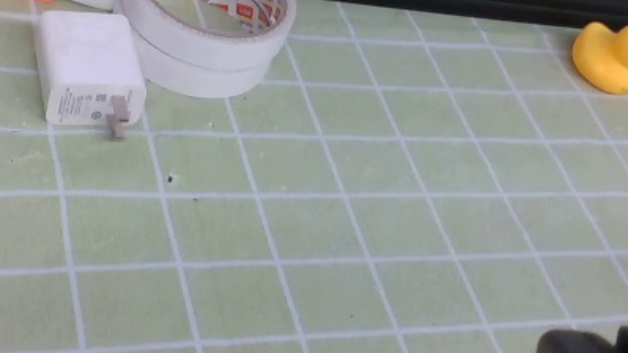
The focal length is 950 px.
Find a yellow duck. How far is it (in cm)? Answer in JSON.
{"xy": [617, 60], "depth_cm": 59.7}
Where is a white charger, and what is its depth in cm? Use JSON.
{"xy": [87, 59], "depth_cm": 45.1}
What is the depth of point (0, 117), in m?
0.446
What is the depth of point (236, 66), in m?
0.489
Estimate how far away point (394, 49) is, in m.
0.577
